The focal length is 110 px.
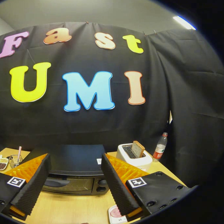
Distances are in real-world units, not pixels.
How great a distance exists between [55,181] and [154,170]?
569 mm

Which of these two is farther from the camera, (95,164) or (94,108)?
(94,108)

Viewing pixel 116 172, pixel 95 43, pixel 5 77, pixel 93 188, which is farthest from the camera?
pixel 95 43

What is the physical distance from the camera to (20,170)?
0.06 m

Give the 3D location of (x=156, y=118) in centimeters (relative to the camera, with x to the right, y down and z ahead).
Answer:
(41.7, 6.5, 90.7)

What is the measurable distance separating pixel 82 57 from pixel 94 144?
727mm

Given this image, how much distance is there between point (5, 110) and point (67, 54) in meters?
0.66

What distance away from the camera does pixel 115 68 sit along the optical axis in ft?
2.43

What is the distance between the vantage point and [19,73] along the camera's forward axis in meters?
0.47

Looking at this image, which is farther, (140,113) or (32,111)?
(140,113)

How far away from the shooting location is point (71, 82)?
629 millimetres

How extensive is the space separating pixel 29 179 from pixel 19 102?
70.7cm

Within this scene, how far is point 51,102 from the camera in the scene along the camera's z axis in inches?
23.16

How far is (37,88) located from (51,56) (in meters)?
0.29

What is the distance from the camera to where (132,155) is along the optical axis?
447 millimetres

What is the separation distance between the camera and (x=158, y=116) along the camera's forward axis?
2.997 ft

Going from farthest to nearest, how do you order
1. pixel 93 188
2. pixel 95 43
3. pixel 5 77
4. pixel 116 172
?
pixel 95 43
pixel 5 77
pixel 93 188
pixel 116 172

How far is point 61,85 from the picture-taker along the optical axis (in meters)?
0.60

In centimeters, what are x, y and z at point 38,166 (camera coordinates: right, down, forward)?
(-7.5, 7.2, 8.0)

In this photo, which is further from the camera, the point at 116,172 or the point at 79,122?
the point at 79,122

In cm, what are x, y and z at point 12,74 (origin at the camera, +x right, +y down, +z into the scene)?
(-67.7, -32.0, 44.1)

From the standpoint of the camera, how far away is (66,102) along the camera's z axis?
626mm

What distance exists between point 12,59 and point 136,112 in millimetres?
1113
